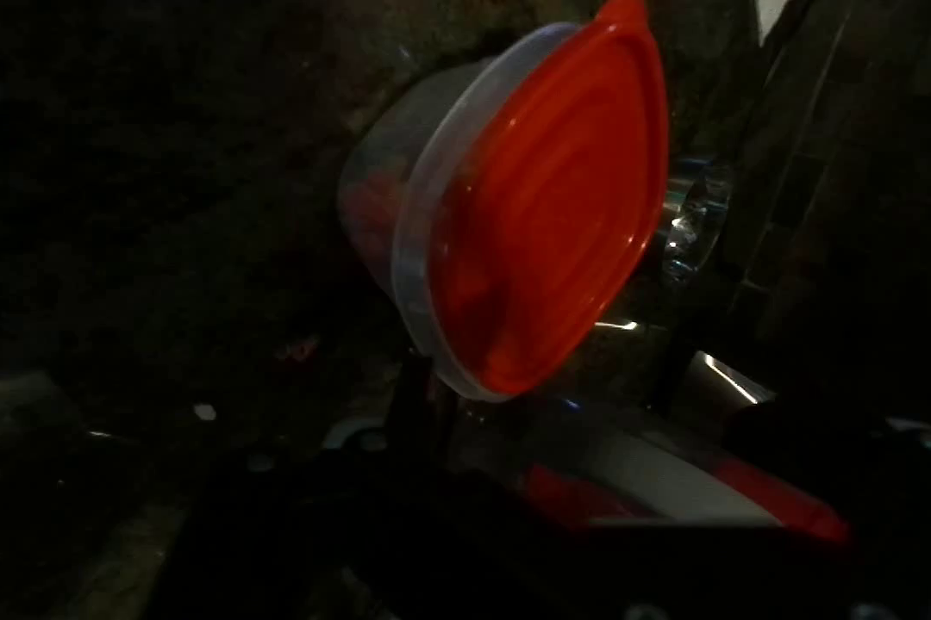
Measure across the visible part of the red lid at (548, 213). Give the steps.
Actual span ~ 15.6 cm
Edge pixels: (451, 348), (659, 60)
Span in the image = sqrt((659 - 451)**2 + (348 - 60)**2) = 355 px
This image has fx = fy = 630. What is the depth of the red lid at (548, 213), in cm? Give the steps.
Depth = focal length * actual span / span in the image = 630 * 15.6 / 355 = 27.7 cm
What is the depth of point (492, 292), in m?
0.267
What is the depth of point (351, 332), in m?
0.345
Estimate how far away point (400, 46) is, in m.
0.293
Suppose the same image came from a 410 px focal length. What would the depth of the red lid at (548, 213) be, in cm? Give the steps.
Depth = focal length * actual span / span in the image = 410 * 15.6 / 355 = 18.0 cm
